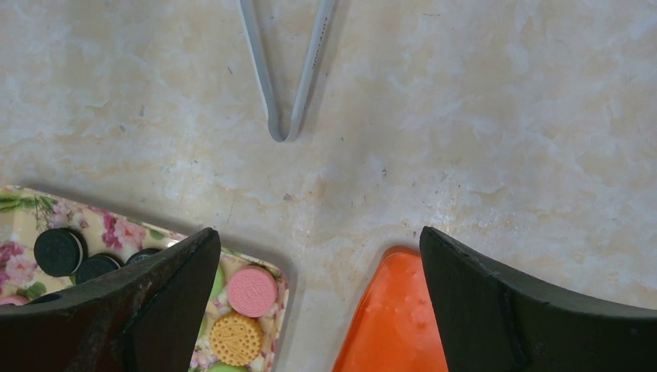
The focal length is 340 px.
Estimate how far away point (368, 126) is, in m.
0.28
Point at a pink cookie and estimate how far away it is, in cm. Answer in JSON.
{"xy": [252, 283], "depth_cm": 29.1}
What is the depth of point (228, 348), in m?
0.29
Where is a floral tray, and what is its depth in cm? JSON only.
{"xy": [35, 212], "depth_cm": 32.2}
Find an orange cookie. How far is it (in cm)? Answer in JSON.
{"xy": [235, 332], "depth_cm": 29.3}
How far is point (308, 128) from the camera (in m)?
0.28
